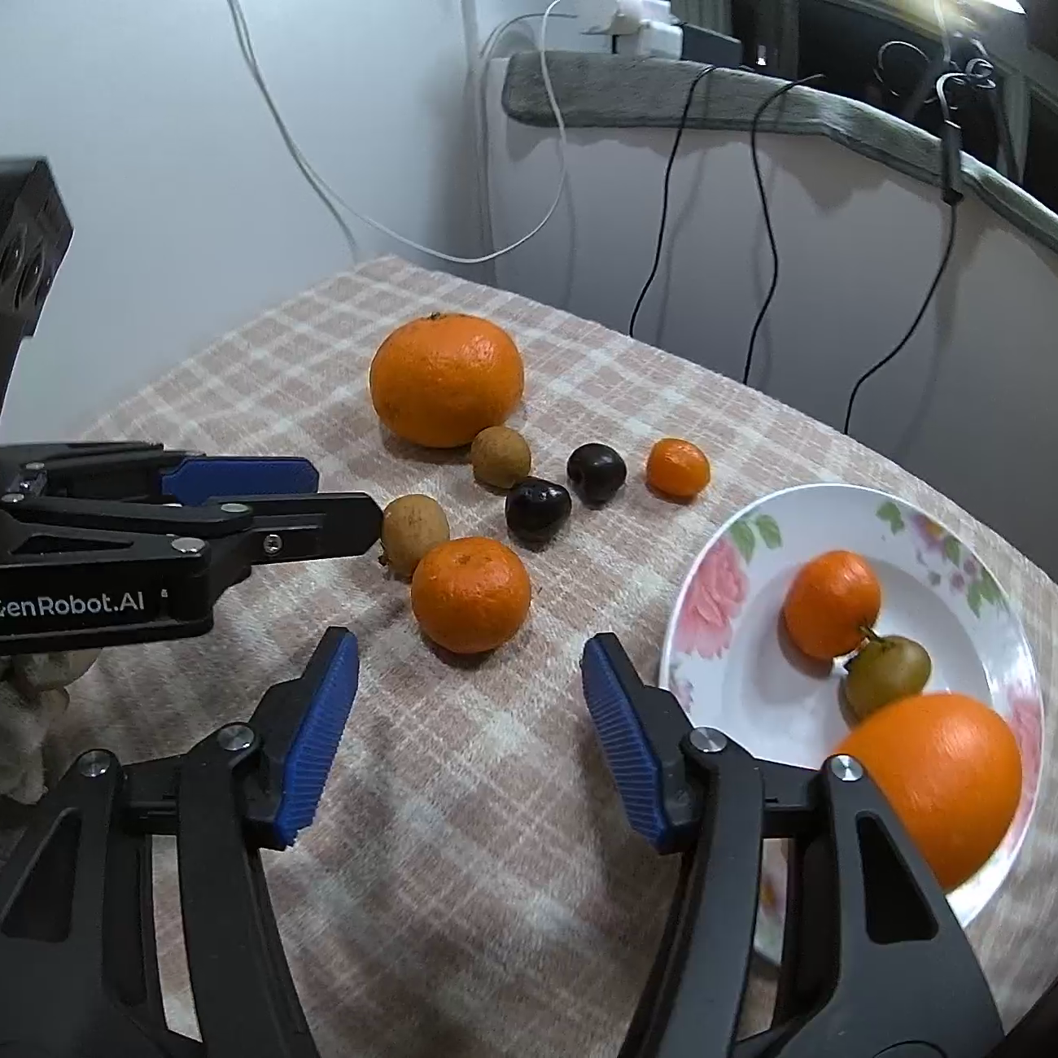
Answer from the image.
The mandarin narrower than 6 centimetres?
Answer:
yes
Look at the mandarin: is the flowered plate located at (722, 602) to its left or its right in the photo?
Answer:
right
